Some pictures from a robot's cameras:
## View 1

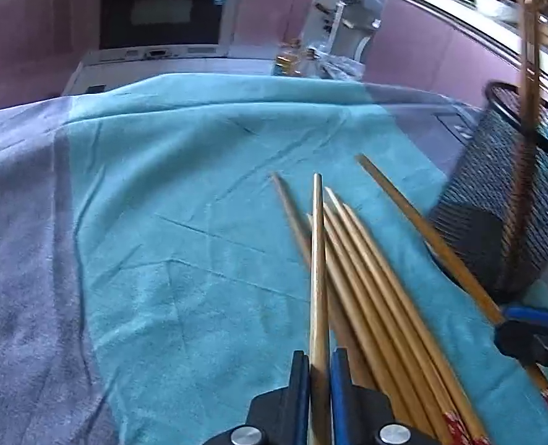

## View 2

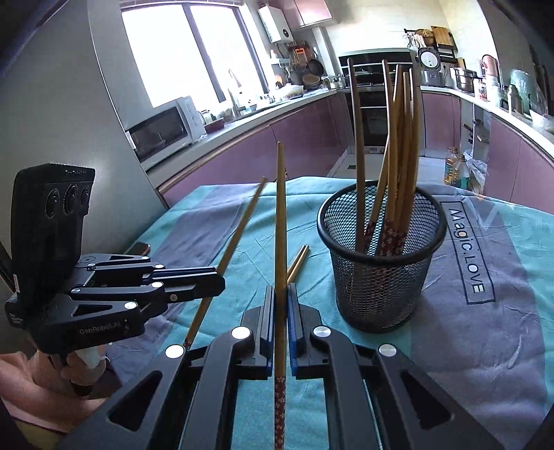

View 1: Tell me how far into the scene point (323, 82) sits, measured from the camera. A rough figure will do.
32 cm.
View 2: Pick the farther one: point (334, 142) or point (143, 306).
Point (334, 142).
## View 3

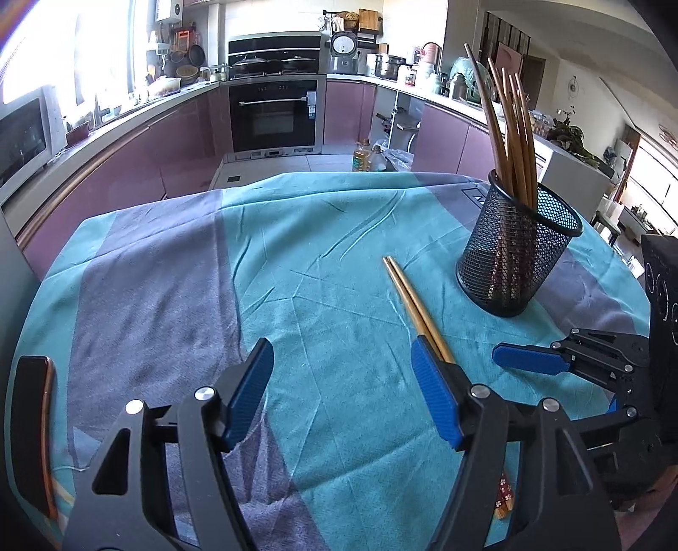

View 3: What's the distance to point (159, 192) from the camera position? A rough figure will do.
80 cm.
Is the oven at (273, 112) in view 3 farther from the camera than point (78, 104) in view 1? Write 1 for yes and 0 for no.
1
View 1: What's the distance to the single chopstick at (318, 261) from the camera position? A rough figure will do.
17 cm.
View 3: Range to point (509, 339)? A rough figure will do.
17 cm.
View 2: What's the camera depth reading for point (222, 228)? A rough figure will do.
35 cm.
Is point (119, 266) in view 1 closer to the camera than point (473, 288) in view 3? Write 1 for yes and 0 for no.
1
